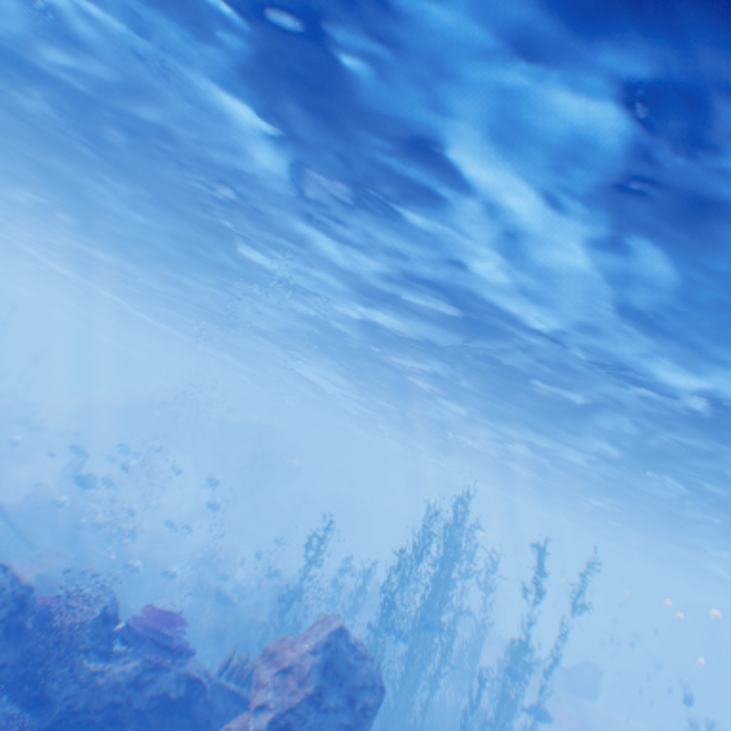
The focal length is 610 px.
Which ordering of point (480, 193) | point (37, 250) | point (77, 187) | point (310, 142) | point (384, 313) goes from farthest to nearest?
point (37, 250) > point (77, 187) > point (384, 313) > point (310, 142) > point (480, 193)

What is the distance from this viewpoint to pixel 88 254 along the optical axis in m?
34.4

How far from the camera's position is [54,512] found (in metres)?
26.6

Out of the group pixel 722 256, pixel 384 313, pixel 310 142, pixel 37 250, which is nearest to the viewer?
pixel 722 256

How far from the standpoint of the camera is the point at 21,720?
896 centimetres

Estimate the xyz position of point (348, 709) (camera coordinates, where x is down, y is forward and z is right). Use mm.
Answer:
(5488, 10462, -212)

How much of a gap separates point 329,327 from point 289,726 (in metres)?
17.8

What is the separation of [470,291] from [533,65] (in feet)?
27.5

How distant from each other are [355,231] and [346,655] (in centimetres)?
967

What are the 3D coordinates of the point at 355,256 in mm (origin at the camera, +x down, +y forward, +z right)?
(-3182, 17315, -208)

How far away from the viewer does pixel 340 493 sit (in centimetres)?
5981

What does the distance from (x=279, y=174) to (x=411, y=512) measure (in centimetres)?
5304

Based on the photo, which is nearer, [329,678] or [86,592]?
[329,678]

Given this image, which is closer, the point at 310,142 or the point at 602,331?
the point at 310,142

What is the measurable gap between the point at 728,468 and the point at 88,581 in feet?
74.4

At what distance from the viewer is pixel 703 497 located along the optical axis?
2541 cm

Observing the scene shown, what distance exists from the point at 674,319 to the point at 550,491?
103 ft

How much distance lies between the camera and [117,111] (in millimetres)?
15321

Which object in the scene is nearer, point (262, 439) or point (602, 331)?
point (602, 331)

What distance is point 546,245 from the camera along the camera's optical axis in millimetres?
12064

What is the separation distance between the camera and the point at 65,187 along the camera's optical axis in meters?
23.9

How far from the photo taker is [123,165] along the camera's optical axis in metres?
18.7

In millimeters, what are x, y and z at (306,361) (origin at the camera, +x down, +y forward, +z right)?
(-410, 36040, -3273)
